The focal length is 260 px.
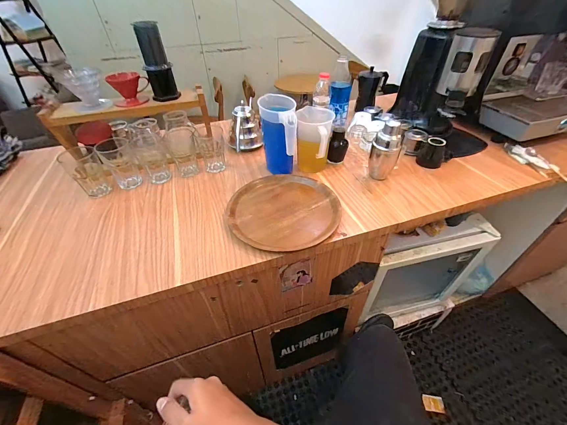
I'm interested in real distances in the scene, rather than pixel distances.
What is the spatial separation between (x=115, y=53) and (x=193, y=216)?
2.032 m

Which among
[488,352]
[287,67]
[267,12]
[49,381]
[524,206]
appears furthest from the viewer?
[287,67]

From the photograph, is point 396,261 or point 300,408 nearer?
point 396,261

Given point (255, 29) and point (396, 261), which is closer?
point (396, 261)

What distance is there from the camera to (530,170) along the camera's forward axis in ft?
2.622

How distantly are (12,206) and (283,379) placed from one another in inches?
47.64

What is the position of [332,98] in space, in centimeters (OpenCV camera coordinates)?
(17.7, -41.4, 93.1)

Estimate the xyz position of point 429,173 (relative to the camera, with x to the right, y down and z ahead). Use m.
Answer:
(0.458, -0.121, 0.800)

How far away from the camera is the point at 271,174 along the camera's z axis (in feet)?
2.626

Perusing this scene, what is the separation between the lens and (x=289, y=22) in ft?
7.292

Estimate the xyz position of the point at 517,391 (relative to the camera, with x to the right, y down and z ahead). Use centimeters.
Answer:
(106.1, 81.4, 116.0)

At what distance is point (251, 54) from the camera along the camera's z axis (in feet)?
7.421

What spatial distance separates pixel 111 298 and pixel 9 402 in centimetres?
32.4

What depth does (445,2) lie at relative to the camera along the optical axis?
790 millimetres

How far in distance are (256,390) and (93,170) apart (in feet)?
3.596

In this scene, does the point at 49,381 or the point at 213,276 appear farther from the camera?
the point at 49,381

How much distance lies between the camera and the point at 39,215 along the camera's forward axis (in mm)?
686

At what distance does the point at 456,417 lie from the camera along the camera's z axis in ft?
3.628

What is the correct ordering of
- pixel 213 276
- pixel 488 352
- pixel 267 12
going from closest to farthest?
pixel 213 276 < pixel 488 352 < pixel 267 12

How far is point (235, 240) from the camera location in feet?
1.999

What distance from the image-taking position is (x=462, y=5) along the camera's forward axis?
0.798 m

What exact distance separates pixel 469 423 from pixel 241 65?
2.765 m

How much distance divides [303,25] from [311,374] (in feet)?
8.680
